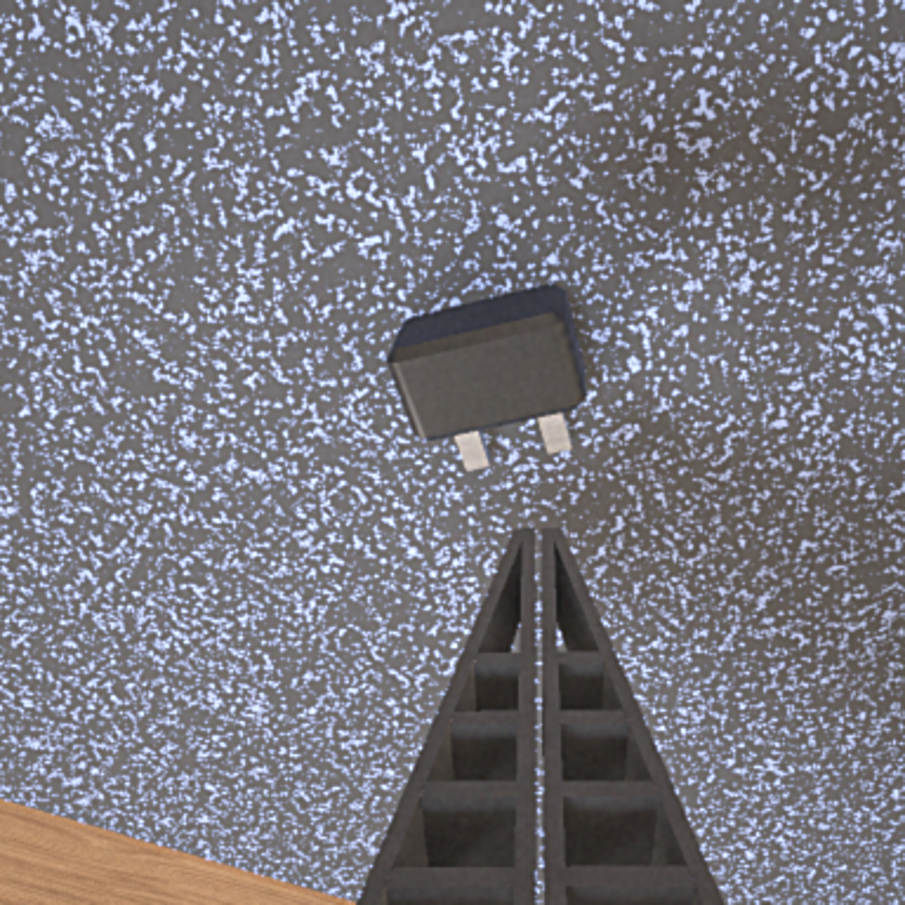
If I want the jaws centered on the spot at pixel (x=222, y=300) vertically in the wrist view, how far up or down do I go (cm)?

Go 0.8 cm up.

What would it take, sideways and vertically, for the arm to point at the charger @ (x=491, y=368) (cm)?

1.1 cm left and 0.1 cm up.

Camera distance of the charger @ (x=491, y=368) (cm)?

Approximately 19.2 cm.

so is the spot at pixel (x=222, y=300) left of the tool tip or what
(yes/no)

Yes

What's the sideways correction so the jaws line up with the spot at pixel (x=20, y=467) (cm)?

It's 14.8 cm left.

